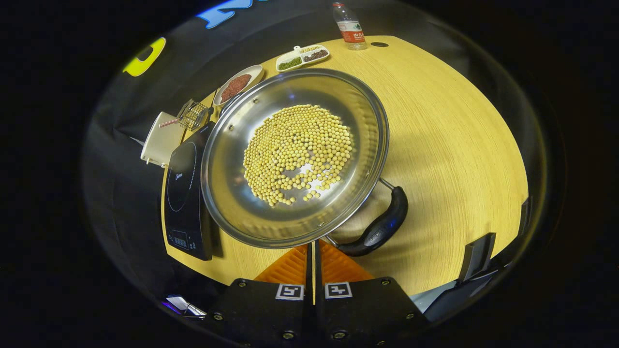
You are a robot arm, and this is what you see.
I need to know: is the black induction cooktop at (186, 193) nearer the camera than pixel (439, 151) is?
Nope.
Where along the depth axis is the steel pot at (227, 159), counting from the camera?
Approx. 23.1 cm.
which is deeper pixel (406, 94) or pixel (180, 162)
Pixel (180, 162).
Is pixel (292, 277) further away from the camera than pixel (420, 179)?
Nope.
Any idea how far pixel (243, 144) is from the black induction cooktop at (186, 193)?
Approx. 18.7 cm.
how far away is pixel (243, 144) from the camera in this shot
Approx. 24.2 cm.
